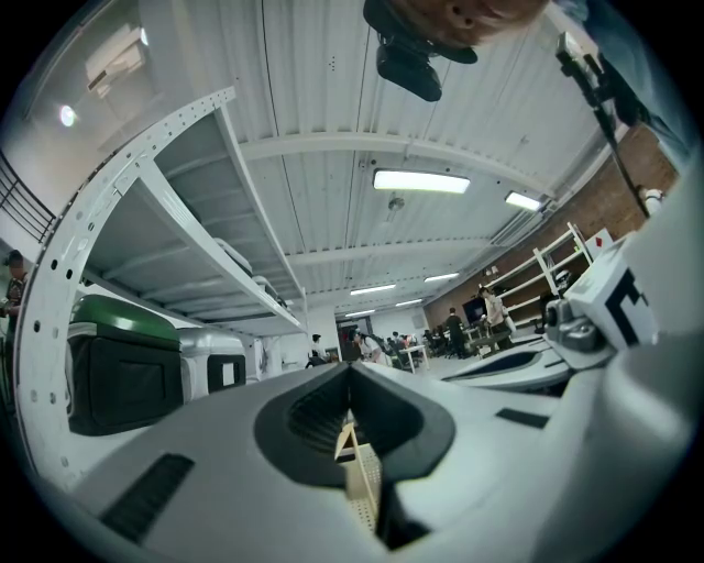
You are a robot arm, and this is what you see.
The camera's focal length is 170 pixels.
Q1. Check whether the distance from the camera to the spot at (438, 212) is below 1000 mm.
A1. nope

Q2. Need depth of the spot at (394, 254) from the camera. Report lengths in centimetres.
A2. About 345.6 cm.

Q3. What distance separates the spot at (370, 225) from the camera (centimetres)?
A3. The spot at (370, 225) sits about 252.9 cm away.

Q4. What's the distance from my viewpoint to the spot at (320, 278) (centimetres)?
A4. Depth: 387.4 cm.

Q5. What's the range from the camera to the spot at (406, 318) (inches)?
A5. Looks like 205.7 in.

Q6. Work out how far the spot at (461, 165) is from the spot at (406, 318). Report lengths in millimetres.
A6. My estimate is 4512 mm.

